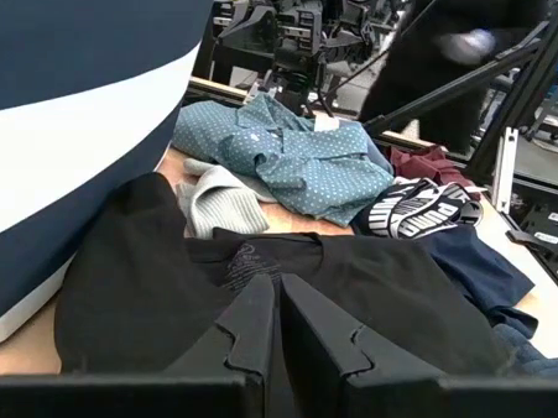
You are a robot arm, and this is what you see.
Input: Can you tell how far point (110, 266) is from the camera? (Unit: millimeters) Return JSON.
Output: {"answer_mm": 231}
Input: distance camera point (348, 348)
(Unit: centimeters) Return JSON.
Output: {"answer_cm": 6.7}
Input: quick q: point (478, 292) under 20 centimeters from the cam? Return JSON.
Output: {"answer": false}
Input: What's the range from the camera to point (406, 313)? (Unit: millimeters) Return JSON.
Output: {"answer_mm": 271}
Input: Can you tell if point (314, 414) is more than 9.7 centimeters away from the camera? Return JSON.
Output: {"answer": false}
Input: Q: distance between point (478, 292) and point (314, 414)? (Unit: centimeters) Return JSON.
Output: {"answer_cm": 37.9}
